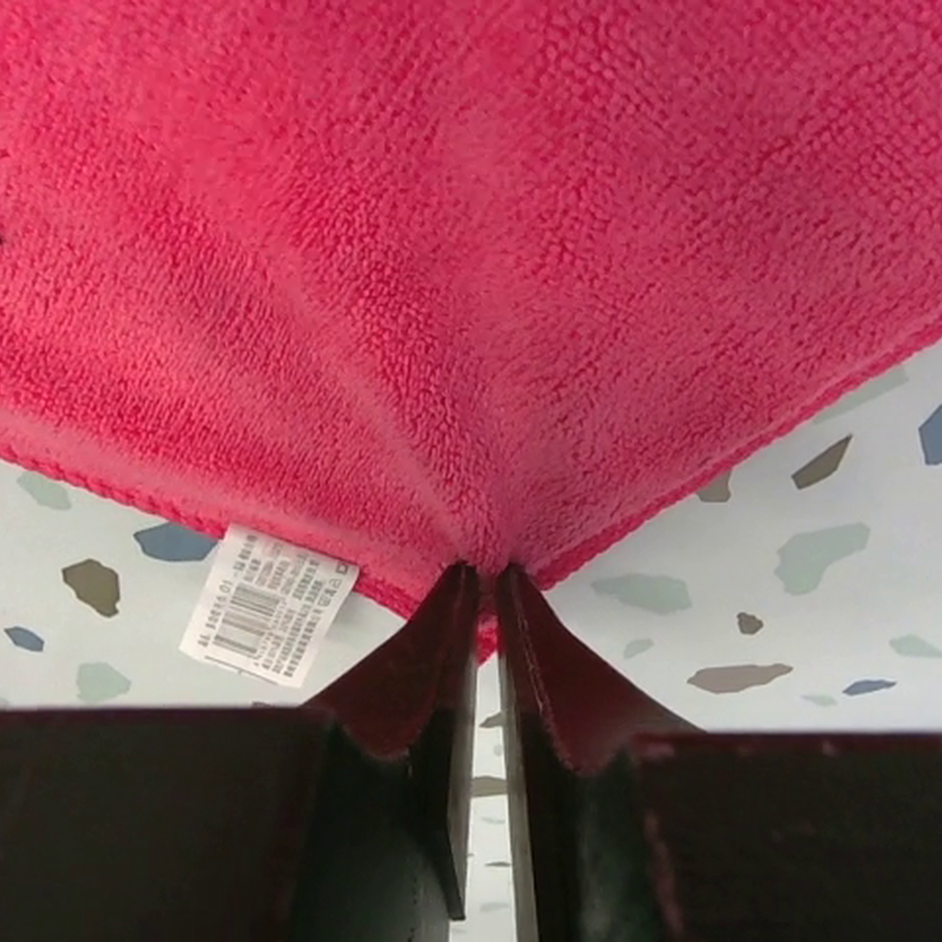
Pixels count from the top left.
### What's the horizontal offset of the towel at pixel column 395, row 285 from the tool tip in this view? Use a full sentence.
The left/right displacement of the towel relative to the tool tip is 1.2 centimeters left.

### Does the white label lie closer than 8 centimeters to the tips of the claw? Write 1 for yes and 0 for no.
1

